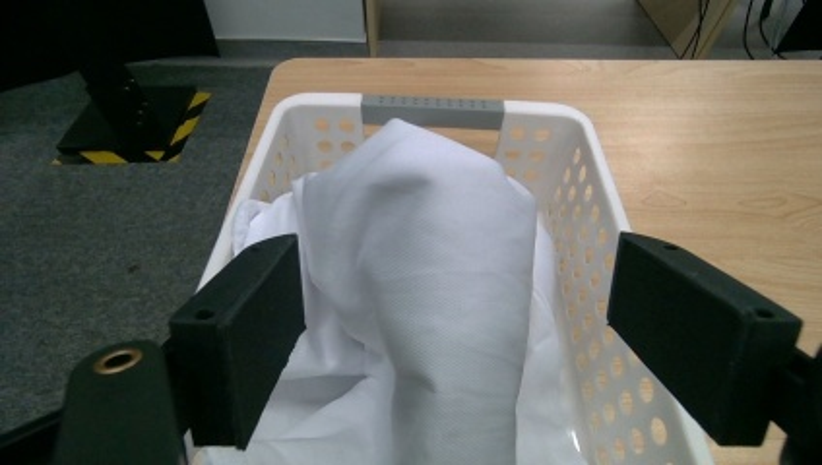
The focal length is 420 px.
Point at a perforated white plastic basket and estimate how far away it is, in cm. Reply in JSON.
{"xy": [634, 429], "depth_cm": 15.5}
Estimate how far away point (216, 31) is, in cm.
144.1
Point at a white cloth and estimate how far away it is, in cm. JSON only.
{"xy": [417, 382], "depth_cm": 10.9}
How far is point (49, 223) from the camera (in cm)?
106.2
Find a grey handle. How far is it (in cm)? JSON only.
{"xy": [435, 111], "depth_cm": 23.4}
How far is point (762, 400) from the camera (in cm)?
6.6
